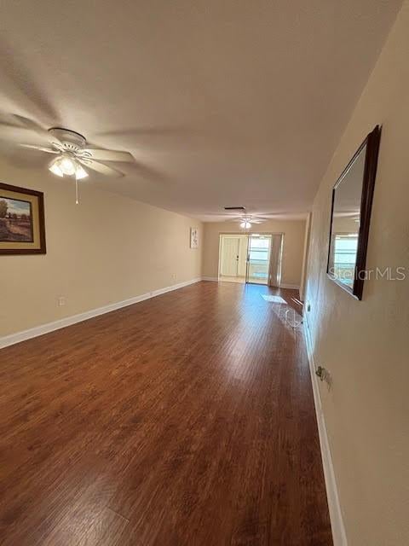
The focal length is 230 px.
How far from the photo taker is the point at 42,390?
2.03m

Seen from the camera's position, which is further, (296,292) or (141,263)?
(296,292)

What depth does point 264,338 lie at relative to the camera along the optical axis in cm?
335

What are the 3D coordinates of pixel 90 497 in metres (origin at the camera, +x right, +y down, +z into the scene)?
(-0.60, 1.18, 1.19)

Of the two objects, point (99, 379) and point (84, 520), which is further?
point (99, 379)

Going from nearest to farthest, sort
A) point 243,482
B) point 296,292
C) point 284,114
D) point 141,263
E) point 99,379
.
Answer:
point 243,482 → point 284,114 → point 99,379 → point 141,263 → point 296,292

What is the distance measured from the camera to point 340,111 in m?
1.48

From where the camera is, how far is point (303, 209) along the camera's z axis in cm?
512

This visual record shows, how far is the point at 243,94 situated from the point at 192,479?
2.29m

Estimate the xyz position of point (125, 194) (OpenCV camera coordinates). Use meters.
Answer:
(-1.47, -1.47, 4.22)

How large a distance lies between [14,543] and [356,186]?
7.69ft

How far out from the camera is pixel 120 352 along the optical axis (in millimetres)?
2783

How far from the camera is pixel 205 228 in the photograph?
27.0 feet

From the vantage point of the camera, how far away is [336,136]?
1812 mm

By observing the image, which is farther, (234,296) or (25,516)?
(234,296)

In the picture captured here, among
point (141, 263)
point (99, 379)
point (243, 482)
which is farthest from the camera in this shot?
point (141, 263)

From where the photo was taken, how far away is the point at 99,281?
414 cm

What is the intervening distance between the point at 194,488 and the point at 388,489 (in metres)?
1.02

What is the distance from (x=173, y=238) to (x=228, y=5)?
18.2ft

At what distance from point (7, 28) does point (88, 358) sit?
2661 millimetres

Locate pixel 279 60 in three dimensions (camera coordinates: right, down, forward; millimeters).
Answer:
(369, -1042, 1106)

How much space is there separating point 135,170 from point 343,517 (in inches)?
130

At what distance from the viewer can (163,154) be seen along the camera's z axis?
2295mm
